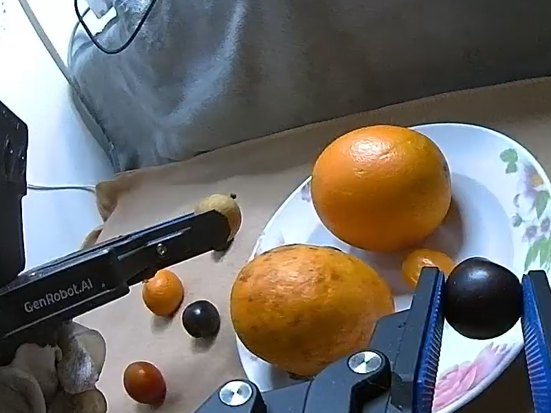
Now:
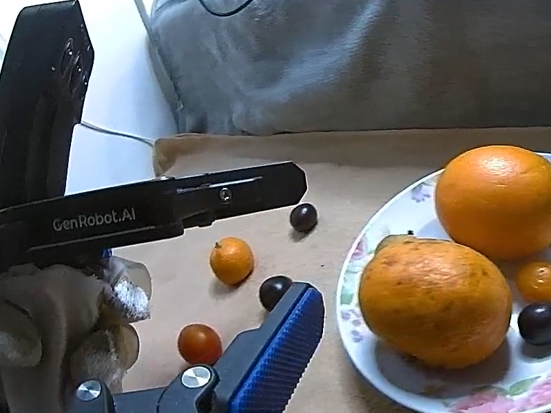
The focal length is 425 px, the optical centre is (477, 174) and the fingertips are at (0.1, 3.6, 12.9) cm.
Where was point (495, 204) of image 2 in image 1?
[359, 193]
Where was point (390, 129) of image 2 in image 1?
[289, 129]
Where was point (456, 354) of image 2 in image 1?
[328, 366]
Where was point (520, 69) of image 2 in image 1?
[395, 40]
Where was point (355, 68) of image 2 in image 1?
[238, 75]
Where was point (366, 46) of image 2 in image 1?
[242, 51]
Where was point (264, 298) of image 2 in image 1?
[188, 325]
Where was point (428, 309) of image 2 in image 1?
[278, 324]
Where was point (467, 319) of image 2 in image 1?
[322, 329]
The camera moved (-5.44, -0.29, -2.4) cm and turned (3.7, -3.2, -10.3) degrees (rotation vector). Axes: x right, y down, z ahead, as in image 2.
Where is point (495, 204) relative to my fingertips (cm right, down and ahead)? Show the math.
In image 1: (359, 193)
Lens distortion: small
Without the rotation = (359, 193) rotated by (-3.7, 3.2, 10.3) degrees = (380, 201)
Parallax in x = 380 − 495 = -115 px
Pixels from centre = 380 − 477 = -97 px
Depth = (focal length × move right − pixels from centre × move ahead) ÷ parallax = (425 × (-5.44) − (-97) × (-2.4)) ÷ (-115) = (-2312 − 232.8) ÷ (-115) = -2544.8 ÷ (-115) = 22.1 cm
Right of the camera = (x − centre x) × depth ÷ focal length = (495 − 477) × 22.1 ÷ 425 = 0.9 cm
Down from the camera = (y − centre y) × depth ÷ focal length = (204 − 174) × 22.1 ÷ 425 = 1.6 cm
From the fingertips = (right, down, depth) − fingertips = (0.9, 1.6, 22.1) − (0.1, 3.6, 12.9) = (0.8, -2.0, 9.2) cm
Between the fingers? no
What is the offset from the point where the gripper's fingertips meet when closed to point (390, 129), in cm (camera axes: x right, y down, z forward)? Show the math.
In image 1: (289, 129)
Lens distortion: too large to triangulate
Depth ≈ 36.0 cm
Right of the camera ≈ -7.5 cm
Down from the camera ≈ -3.9 cm
From the fingertips = (right, down, depth) − fingertips = (-7.5, -3.9, 36.0) − (0.1, 3.6, 12.9) = (-7.6, -7.5, 23.1) cm
Between the fingers? no
